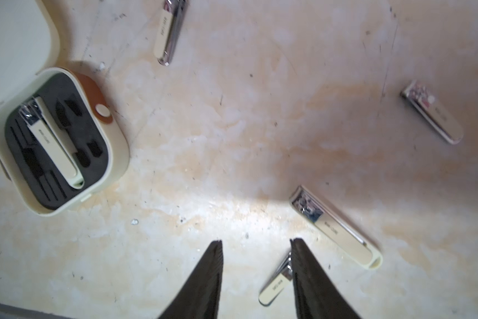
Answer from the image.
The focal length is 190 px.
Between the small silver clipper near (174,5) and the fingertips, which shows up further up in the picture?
The small silver clipper near (174,5).

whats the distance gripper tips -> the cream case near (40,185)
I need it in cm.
Roughly 22.2 centimetres.

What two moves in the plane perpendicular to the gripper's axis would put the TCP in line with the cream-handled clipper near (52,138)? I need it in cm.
Left: 18.3 centimetres, up: 2.2 centimetres.

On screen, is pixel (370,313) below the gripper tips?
Yes.

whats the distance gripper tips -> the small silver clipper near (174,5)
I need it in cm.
Roughly 19.2 centimetres.

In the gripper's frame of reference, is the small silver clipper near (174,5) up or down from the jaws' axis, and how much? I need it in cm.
Up: 12.1 centimetres.

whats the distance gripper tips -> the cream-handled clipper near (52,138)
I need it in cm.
Roughly 20.6 centimetres.

